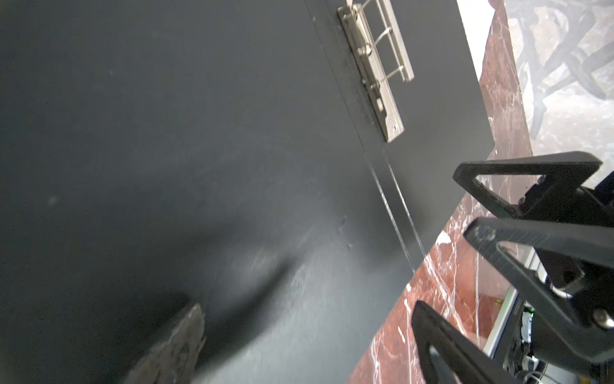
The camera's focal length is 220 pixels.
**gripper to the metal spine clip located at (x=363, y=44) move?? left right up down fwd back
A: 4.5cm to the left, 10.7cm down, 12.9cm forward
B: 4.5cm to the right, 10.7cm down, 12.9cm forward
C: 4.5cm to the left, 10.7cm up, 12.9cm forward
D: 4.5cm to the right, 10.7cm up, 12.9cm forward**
D: 4.5cm to the right, 10.7cm up, 12.9cm forward

